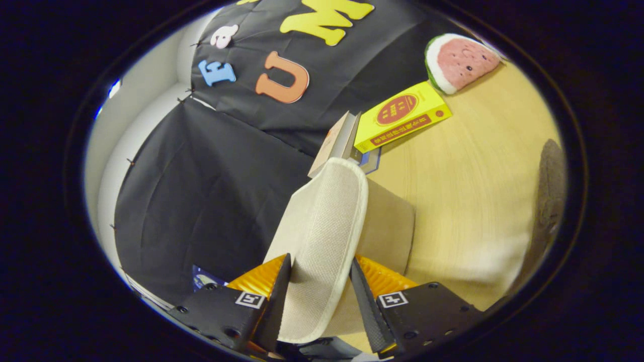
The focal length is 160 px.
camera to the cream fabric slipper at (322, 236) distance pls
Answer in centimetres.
It's about 13 centimetres away.
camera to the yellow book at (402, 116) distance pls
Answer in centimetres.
It's about 32 centimetres away.
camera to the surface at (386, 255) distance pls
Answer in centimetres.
It's about 17 centimetres away.
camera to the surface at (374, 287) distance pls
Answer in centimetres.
It's about 8 centimetres away.
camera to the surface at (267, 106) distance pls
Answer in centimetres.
It's about 86 centimetres away.
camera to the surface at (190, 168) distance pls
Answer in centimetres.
It's about 81 centimetres away.
